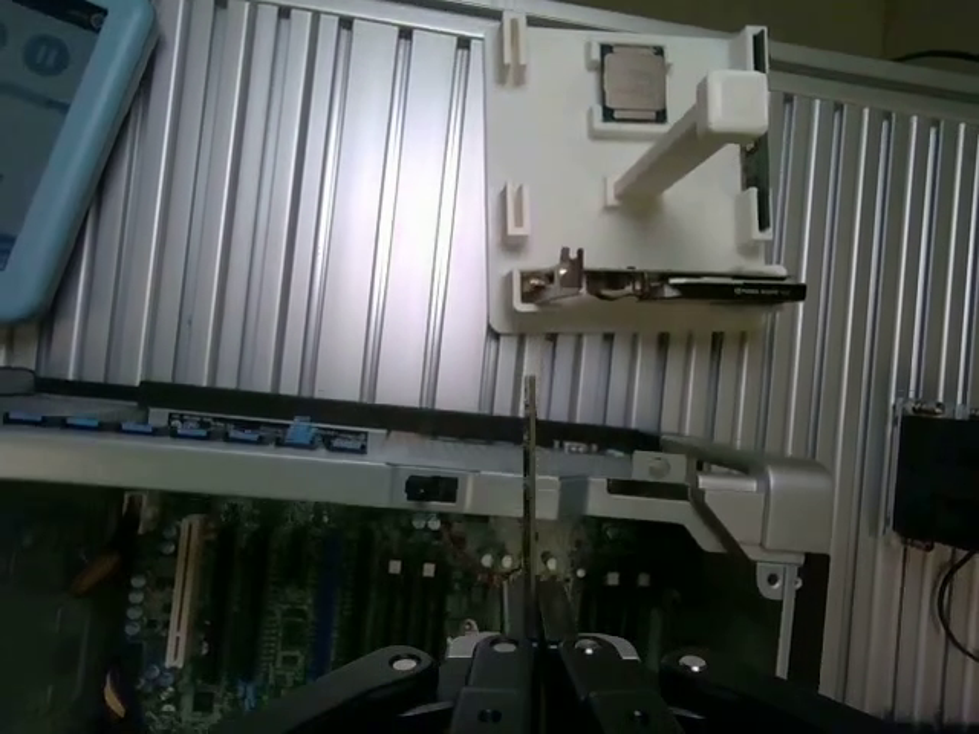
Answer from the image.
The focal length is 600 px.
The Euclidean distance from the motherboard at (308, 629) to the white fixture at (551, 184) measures 33 centimetres.
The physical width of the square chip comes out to 4 centimetres.
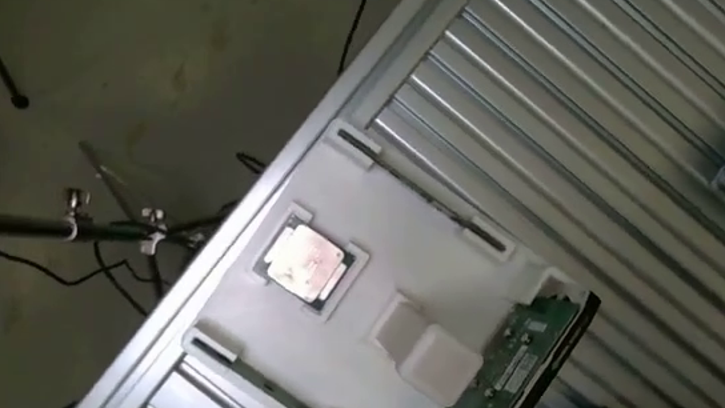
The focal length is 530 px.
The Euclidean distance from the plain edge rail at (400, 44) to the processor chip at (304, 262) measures 17 centimetres.
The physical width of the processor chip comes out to 5 centimetres.
